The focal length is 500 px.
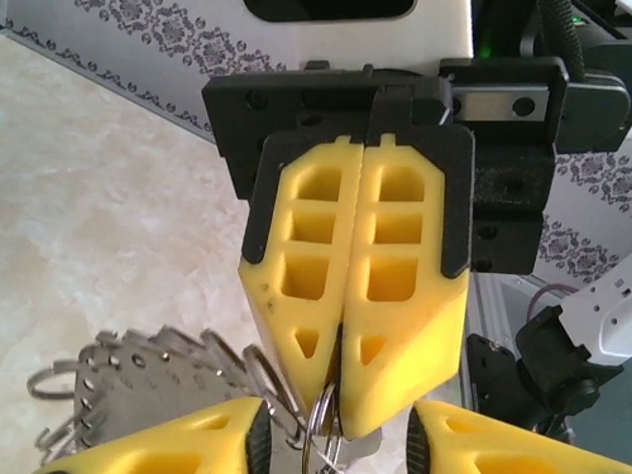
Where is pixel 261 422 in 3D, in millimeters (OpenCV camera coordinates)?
(-9, 31, 84)

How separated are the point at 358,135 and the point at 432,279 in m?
0.044

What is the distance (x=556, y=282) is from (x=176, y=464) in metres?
0.854

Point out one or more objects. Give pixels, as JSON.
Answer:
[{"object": "band", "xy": [309, 459]}]

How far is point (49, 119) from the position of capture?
548 mm

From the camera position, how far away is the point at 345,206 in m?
0.115

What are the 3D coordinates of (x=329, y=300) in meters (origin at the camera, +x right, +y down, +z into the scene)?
(0.003, 0.013, 0.105)

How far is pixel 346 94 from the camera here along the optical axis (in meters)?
0.136

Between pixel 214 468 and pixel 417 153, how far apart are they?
3.19 inches

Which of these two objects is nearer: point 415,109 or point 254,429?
point 254,429

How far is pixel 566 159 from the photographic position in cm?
68.9

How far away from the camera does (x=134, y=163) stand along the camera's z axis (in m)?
0.562

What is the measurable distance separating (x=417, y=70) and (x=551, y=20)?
0.238 ft

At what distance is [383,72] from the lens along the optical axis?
144 mm

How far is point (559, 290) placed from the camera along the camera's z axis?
79.7 cm

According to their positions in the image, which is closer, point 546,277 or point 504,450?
point 504,450

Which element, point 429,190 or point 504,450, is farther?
point 429,190

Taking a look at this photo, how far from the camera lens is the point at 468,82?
13.9cm
